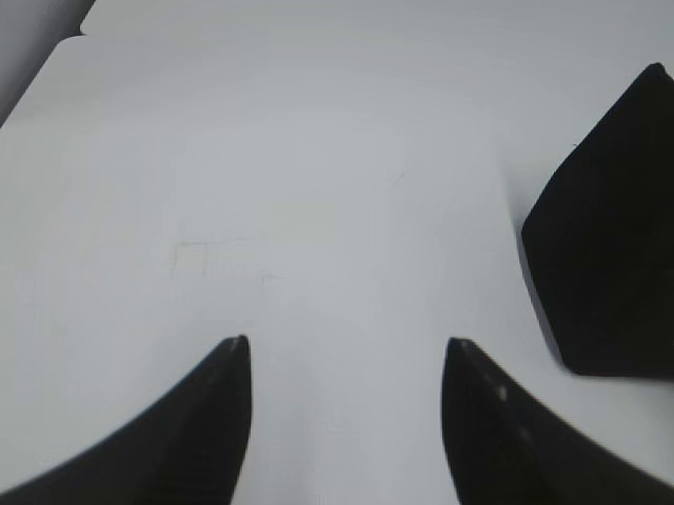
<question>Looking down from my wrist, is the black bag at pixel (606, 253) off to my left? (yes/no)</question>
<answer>No.</answer>
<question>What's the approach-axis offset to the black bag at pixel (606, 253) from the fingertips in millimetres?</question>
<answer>Around 169mm.</answer>
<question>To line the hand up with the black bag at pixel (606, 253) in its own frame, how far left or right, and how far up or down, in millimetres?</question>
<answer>Right by 145mm and down by 37mm.</answer>
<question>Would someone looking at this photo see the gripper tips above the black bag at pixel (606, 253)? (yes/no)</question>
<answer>No.</answer>
